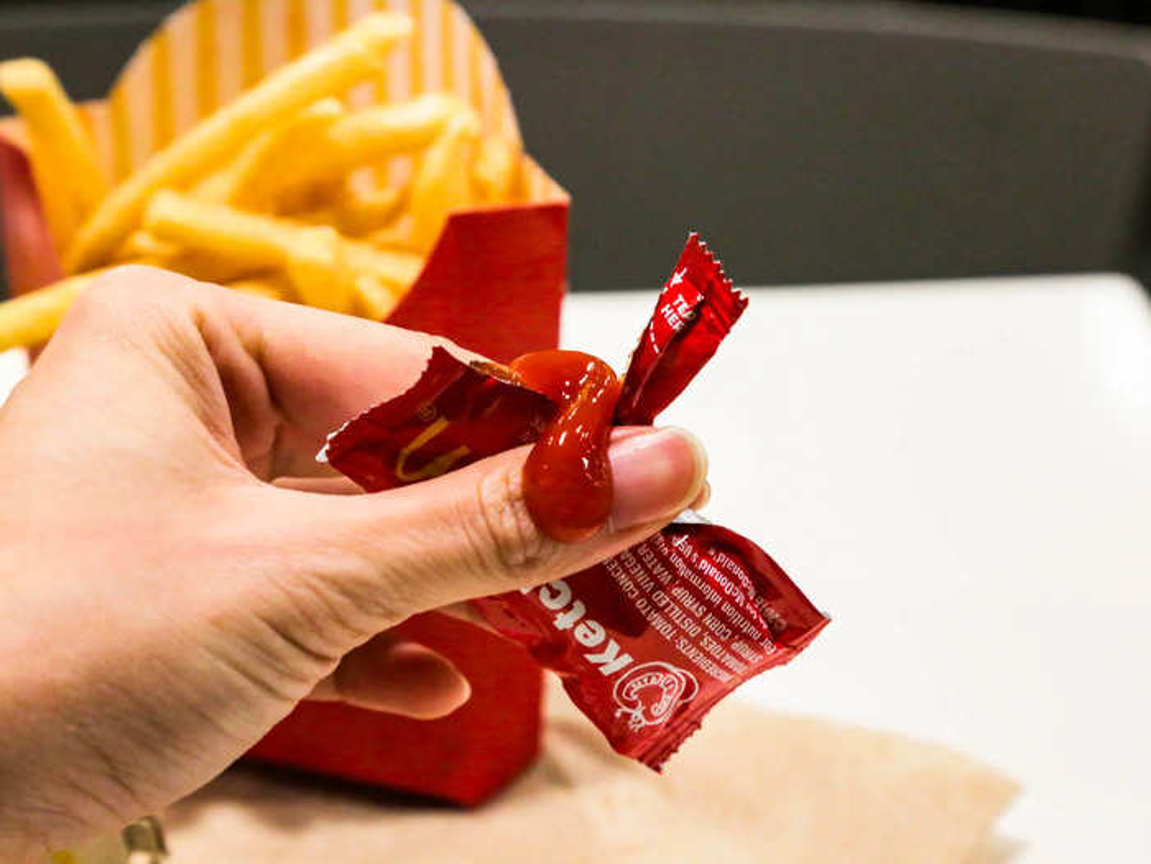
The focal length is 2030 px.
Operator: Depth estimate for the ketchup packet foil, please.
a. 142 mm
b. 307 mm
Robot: b.
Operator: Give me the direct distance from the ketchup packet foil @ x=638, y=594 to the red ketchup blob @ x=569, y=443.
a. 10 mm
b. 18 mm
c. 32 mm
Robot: c.
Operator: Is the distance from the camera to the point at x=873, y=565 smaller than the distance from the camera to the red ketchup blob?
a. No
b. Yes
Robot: a.
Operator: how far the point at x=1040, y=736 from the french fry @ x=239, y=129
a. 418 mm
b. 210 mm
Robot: b.
